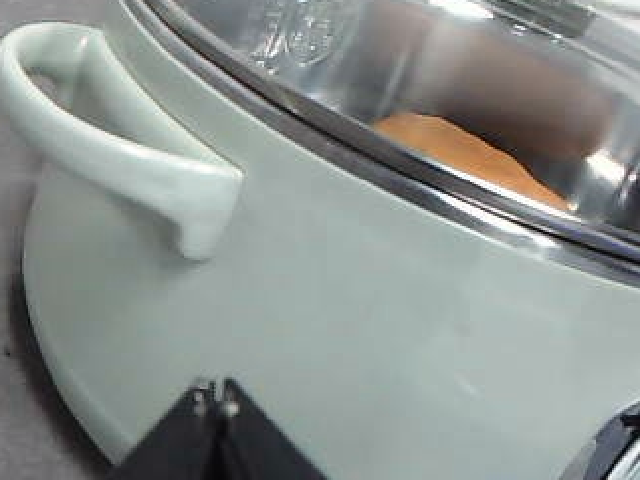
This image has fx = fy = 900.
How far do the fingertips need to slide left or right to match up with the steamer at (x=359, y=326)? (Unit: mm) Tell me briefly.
Roughly 32 mm to the right.
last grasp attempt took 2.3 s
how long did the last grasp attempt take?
2.3 s
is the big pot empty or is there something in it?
It's not empty, there's something inside.
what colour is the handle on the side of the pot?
The handle is pale green.
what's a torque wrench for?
It tightens a bolt or nut to a set torque.
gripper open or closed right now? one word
Closed
